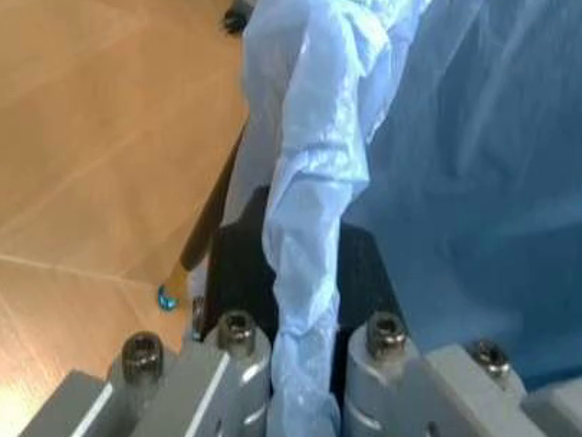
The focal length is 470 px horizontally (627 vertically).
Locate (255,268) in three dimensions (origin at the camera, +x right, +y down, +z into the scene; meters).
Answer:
(-0.008, 0.009, 0.107)

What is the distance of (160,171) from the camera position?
78.6cm

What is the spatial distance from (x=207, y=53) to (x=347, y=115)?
2.863 feet

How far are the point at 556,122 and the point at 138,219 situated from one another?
0.657 m

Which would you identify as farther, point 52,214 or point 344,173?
point 52,214

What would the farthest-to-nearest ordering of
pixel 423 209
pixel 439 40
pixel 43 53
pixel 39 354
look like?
1. pixel 43 53
2. pixel 39 354
3. pixel 423 209
4. pixel 439 40

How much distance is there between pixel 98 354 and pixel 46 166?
24.1 cm

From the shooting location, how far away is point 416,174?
19.7 centimetres

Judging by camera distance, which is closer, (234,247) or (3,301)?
(234,247)

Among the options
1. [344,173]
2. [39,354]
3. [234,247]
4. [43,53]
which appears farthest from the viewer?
[43,53]

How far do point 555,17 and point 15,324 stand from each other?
2.192ft

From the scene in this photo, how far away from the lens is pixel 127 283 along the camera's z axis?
701mm

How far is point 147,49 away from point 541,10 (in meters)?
0.795

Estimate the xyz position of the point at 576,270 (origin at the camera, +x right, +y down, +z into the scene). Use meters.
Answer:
(0.120, 0.017, 0.207)

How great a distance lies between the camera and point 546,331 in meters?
0.217

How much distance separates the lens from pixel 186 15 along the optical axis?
920 millimetres

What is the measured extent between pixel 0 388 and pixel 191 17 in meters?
0.612

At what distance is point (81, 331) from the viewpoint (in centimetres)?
65.0

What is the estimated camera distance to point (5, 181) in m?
0.665

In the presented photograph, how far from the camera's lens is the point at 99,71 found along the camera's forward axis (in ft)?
2.608

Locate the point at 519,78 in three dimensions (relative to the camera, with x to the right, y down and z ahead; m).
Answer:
(0.083, -0.039, 0.178)

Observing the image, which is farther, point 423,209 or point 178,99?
point 178,99

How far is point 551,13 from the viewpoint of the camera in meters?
0.168
